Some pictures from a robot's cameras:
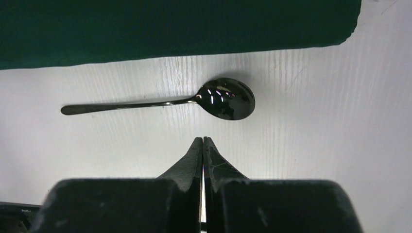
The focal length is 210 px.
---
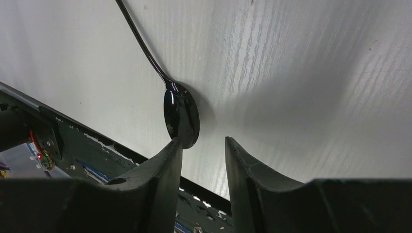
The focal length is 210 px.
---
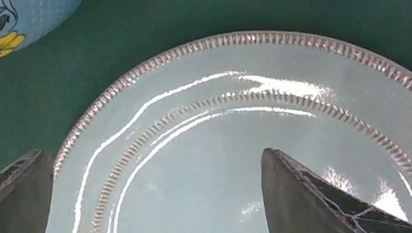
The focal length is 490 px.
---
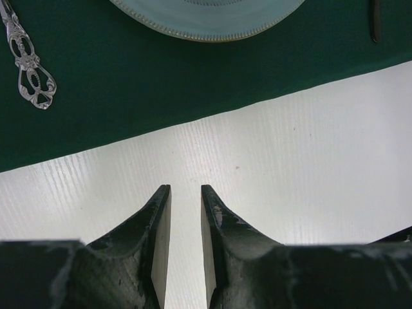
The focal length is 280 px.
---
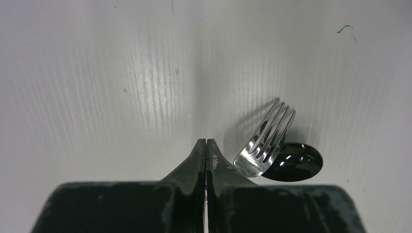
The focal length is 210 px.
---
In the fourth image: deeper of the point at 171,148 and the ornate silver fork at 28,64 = point at 171,148
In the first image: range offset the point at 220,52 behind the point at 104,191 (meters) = 0.131
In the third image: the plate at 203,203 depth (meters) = 0.244
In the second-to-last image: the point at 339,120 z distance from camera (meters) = 0.298
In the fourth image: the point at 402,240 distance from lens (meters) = 0.373
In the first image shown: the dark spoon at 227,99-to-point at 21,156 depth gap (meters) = 0.107
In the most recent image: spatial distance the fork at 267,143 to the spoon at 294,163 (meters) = 0.026
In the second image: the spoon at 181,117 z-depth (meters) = 0.165
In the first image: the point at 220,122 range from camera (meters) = 0.205
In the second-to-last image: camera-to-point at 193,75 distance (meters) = 0.230
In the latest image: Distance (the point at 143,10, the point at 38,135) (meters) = 0.133
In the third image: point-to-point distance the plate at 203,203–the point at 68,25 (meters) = 0.114
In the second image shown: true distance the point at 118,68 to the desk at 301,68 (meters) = 0.164
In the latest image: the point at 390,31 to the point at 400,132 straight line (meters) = 0.088
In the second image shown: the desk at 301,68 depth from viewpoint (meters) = 0.122
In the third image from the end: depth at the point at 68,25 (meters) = 0.248
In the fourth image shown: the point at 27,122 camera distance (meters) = 0.198
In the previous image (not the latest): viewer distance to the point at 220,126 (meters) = 0.257
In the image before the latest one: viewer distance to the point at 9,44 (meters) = 0.185
